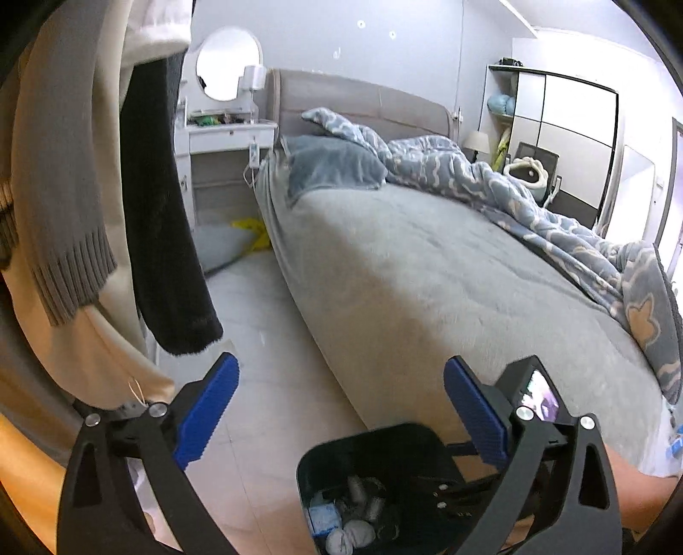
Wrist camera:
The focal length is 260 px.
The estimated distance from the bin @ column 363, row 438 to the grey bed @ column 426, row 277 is 28.0 centimeters.
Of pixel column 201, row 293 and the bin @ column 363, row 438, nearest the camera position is the bin @ column 363, row 438.
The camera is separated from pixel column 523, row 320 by 33.5 centimeters.
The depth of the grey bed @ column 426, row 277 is 43.1 centimeters.
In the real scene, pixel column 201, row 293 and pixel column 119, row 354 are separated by 17.5 centimeters, point to point.
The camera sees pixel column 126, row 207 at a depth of 25.8 centimeters.
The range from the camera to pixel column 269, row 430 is 57.6 centimeters.
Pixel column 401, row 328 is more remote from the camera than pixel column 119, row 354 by 16.4 centimeters.
